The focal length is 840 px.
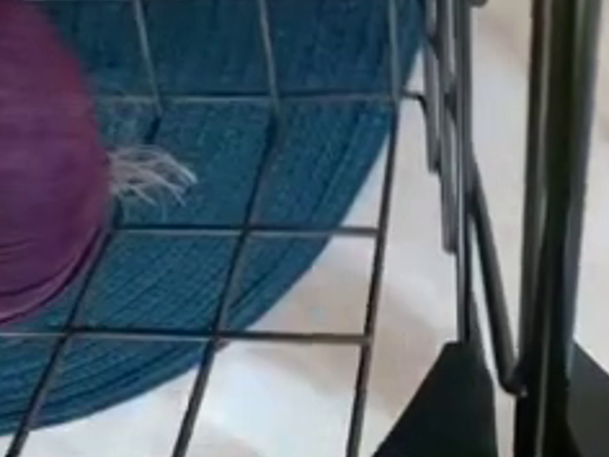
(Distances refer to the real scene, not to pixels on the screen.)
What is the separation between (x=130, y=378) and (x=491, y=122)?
13.8cm

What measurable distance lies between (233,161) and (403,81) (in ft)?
0.171

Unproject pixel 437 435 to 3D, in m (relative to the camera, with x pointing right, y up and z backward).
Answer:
(0.012, -0.019, -0.077)

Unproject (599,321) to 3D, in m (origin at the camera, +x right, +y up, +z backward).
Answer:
(0.087, -0.027, -0.239)

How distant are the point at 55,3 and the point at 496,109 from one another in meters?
0.114

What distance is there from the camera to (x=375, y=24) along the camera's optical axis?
213mm

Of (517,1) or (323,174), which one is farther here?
(323,174)

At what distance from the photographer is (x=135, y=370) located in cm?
27.0

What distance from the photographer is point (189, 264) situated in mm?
249

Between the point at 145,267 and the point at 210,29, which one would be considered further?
the point at 145,267

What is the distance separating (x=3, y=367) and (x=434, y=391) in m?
0.217

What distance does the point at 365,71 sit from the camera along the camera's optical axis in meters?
0.218

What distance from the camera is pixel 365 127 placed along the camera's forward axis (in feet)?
0.735

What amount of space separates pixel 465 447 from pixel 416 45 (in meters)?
0.155

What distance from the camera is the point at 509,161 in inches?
8.72

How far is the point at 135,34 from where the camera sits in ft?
0.729

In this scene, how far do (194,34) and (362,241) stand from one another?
0.071m

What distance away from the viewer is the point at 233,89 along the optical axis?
226mm

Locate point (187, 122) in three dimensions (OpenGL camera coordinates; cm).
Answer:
(-3.1, 2.8, -23.2)

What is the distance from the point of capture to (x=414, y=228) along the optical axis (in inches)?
9.09

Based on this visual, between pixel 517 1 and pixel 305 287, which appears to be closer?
pixel 517 1
